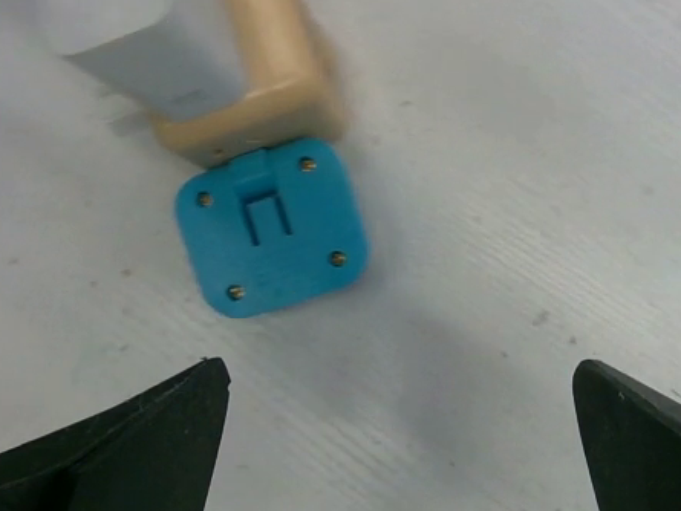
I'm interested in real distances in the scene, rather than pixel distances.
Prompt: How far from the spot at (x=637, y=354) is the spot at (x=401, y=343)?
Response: 9.3 cm

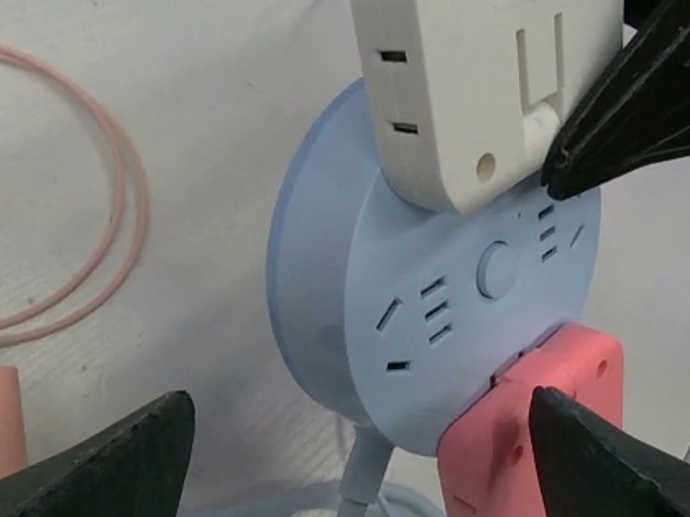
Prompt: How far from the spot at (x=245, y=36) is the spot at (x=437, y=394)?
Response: 24.2 cm

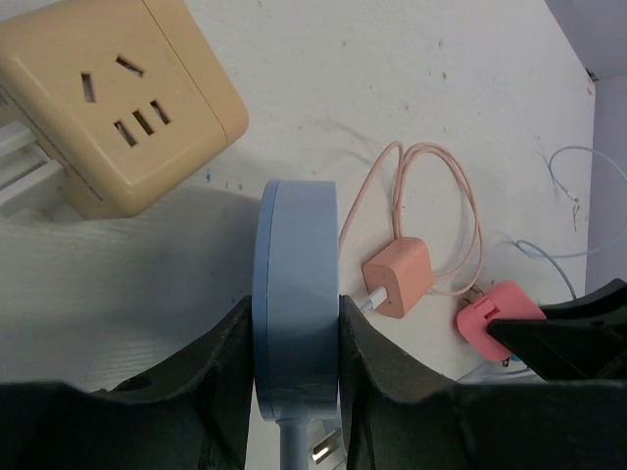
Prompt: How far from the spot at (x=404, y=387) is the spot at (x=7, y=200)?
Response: 11.3 cm

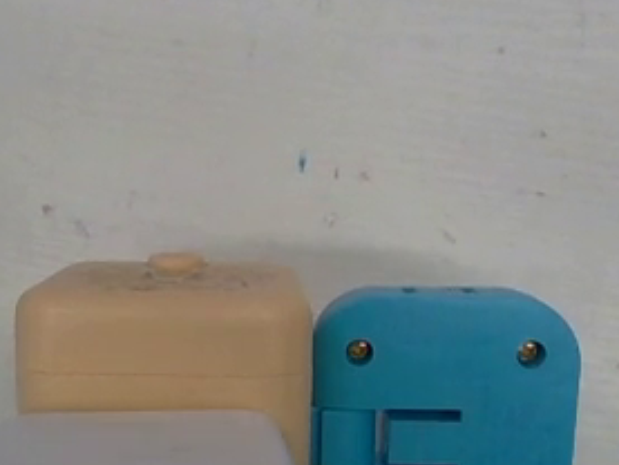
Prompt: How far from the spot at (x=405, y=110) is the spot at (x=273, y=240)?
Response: 5.5 cm

